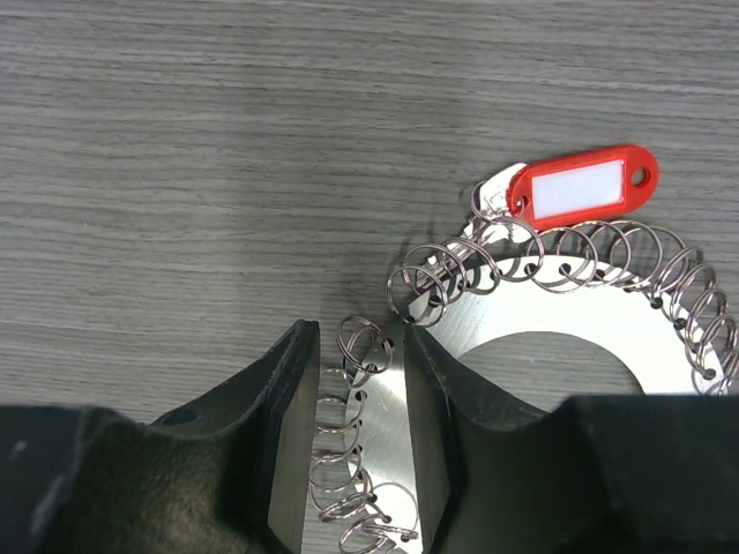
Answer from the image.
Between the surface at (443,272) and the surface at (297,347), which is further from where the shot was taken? the surface at (443,272)
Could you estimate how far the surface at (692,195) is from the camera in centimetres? 14.9cm
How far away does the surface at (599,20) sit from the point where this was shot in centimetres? 13.8cm
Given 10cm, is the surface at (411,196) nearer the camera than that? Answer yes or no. no
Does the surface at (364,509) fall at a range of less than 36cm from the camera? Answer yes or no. yes
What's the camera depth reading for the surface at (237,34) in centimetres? 14.2cm
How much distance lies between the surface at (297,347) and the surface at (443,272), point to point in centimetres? 6.3cm
